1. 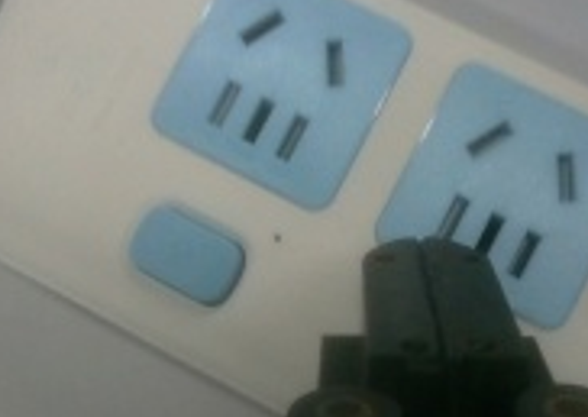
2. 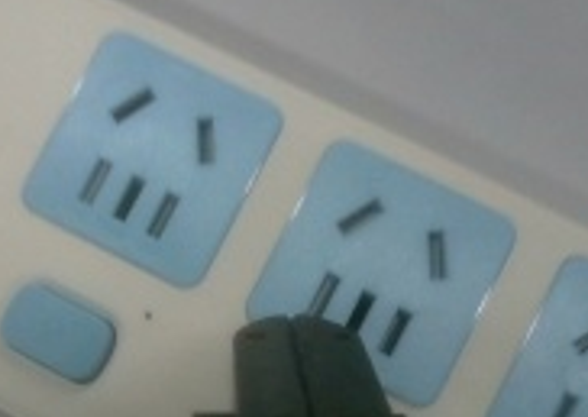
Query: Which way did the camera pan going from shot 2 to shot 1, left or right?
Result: left
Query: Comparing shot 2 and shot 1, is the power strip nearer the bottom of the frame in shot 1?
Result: no
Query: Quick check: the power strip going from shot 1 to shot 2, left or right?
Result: left
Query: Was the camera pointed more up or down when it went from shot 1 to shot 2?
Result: up
